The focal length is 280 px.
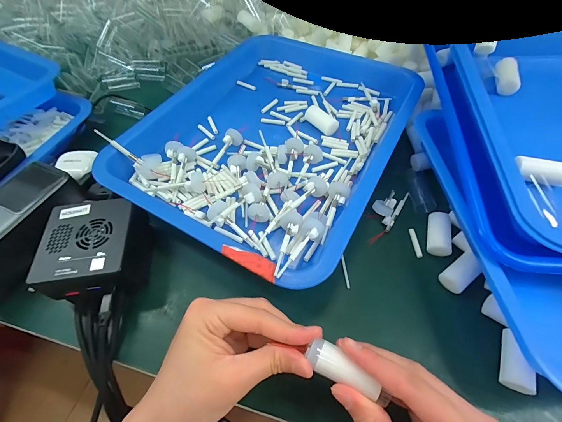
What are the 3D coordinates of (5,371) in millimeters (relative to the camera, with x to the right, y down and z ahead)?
(-729, 425, 740)

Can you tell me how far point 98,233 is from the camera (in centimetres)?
24.1

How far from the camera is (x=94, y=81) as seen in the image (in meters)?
0.430

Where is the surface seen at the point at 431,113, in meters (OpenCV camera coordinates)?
(0.166, -0.108, 0.309)

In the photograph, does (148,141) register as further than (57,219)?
Yes

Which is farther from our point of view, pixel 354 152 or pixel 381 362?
pixel 354 152

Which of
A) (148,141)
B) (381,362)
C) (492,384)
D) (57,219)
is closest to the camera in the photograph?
(381,362)

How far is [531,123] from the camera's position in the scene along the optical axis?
0.311 metres

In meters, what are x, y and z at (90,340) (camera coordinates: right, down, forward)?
(-0.157, 0.107, 0.231)

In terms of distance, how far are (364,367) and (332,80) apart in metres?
0.361

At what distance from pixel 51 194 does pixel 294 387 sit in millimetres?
280

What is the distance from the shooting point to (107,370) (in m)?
0.225

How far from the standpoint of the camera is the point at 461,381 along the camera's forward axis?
0.210 meters

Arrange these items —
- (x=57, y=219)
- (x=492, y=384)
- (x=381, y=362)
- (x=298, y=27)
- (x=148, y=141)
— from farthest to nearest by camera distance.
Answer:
(x=298, y=27) > (x=148, y=141) > (x=57, y=219) > (x=492, y=384) > (x=381, y=362)

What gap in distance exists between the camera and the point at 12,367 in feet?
2.462

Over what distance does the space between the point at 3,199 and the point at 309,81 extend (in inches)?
14.95

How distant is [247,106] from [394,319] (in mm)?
305

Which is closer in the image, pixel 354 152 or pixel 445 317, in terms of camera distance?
pixel 445 317

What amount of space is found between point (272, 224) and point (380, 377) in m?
0.147

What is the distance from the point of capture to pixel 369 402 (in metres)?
0.166

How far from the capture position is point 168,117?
0.332m

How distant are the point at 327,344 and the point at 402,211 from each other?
17.4 centimetres

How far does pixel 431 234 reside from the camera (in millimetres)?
274
